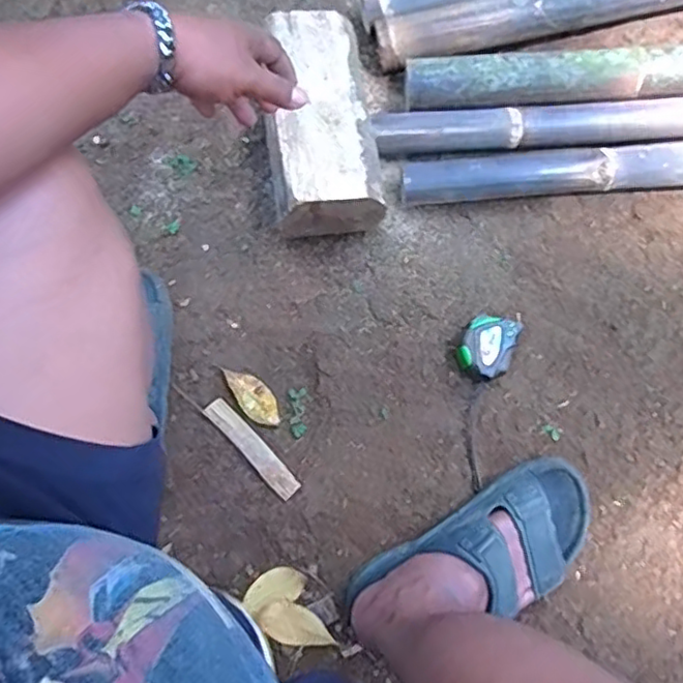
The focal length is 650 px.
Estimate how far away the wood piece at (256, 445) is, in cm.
77.2
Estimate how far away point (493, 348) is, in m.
0.775
